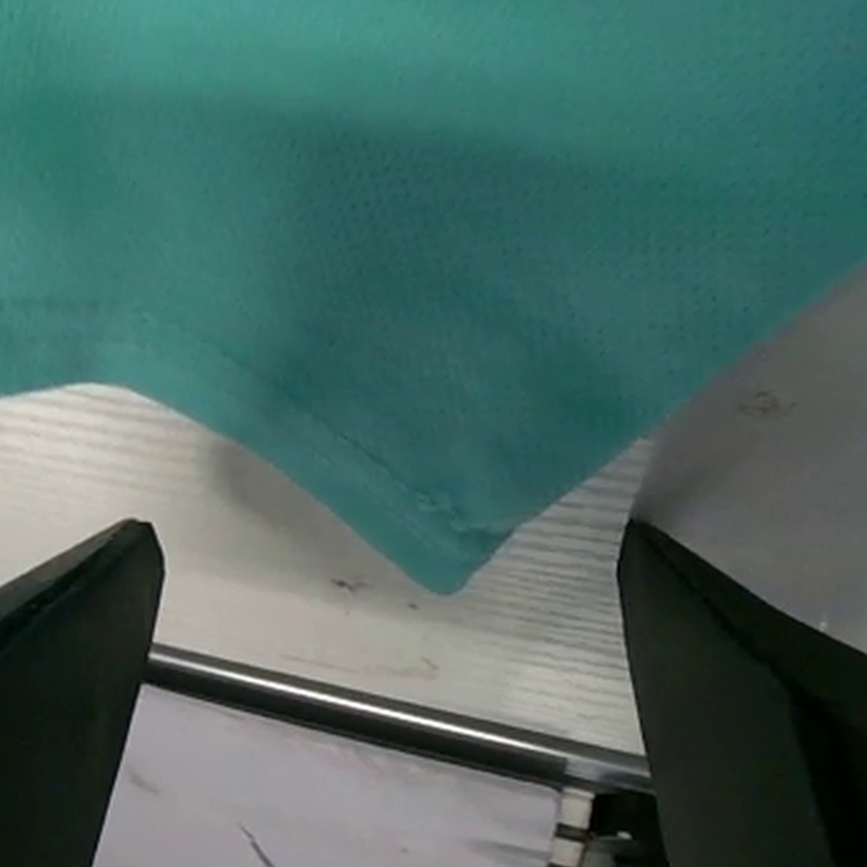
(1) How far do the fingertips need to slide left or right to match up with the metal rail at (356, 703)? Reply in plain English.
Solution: 1.0cm to the left to line up with the metal rail at (356, 703).
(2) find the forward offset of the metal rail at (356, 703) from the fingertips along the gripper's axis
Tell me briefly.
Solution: Roughly 0.9cm.
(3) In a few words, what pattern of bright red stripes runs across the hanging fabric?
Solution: No stripes; it's plain teal green.
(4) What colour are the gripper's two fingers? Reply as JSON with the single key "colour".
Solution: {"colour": "black"}
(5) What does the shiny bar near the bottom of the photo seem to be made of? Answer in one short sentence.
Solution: It seems to be made of polished metal.
